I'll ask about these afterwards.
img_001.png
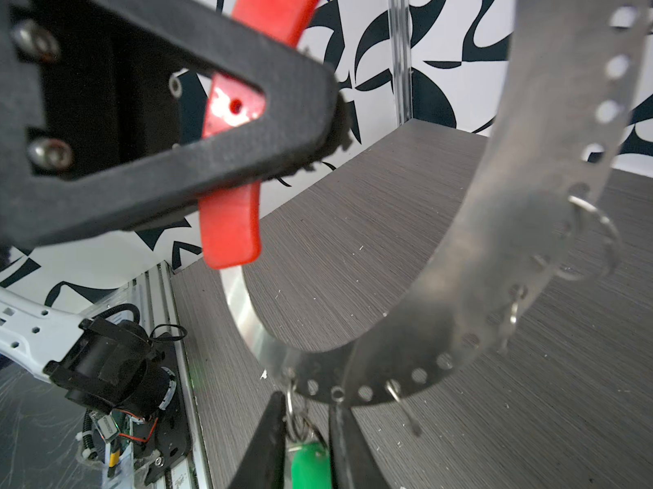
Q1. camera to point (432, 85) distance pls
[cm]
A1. around 69.5cm

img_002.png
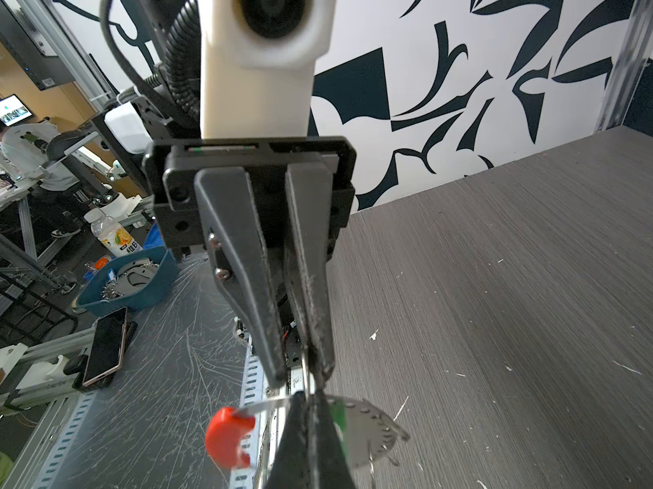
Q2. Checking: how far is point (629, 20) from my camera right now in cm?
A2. around 57.2cm

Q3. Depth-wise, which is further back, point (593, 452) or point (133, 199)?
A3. point (133, 199)

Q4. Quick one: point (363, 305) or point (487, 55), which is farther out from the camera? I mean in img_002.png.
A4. point (487, 55)

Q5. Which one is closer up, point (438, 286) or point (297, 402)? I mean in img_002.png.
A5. point (297, 402)

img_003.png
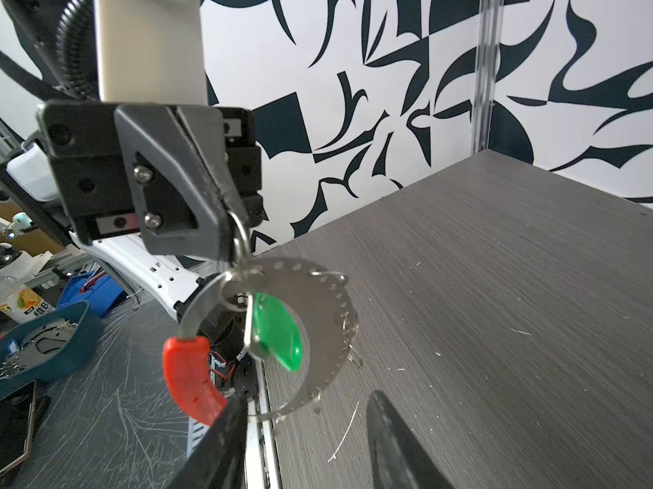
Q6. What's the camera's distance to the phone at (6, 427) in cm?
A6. around 45.2cm

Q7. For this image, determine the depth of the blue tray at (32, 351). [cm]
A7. around 57.6cm

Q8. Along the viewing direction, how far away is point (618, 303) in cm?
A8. around 40.4cm

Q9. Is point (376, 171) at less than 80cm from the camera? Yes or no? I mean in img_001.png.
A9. yes

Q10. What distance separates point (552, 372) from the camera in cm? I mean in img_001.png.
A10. around 30.0cm

